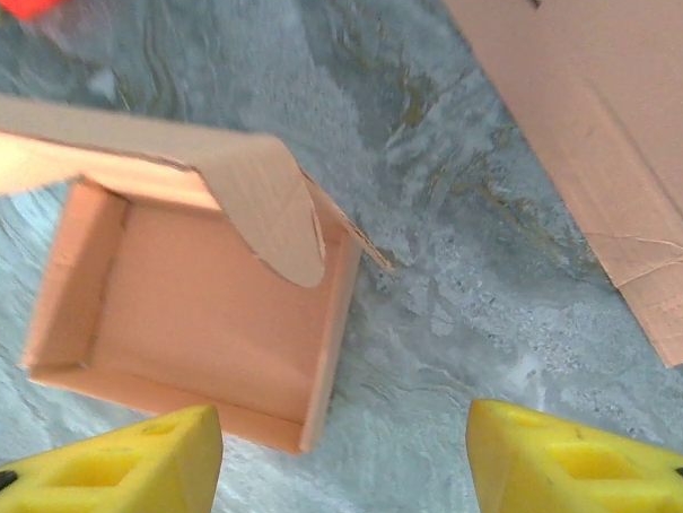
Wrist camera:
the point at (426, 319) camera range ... 23.0 centimetres
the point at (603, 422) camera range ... 21.0 centimetres
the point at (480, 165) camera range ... 23.4 centimetres
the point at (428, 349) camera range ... 22.8 centimetres
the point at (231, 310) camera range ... 24.6 centimetres
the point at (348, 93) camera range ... 25.1 centimetres
